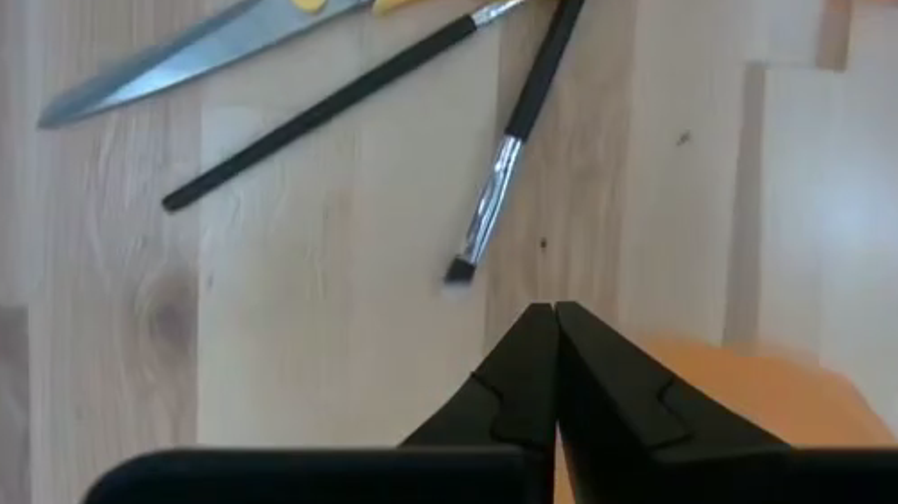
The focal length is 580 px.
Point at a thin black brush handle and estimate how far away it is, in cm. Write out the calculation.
Location: (461, 29)
Edges: (164, 207), (474, 20)
Apparent span = √((474 − 164)² + (207 − 20)²) = 362 px
Actual span ≈ 10.7 cm
Depth = focal length × actual span ÷ apparent span = 580 × 10.7 ÷ 362 = 17.1 cm
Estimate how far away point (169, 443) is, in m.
0.173
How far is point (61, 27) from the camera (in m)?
0.157
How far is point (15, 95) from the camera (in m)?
0.156
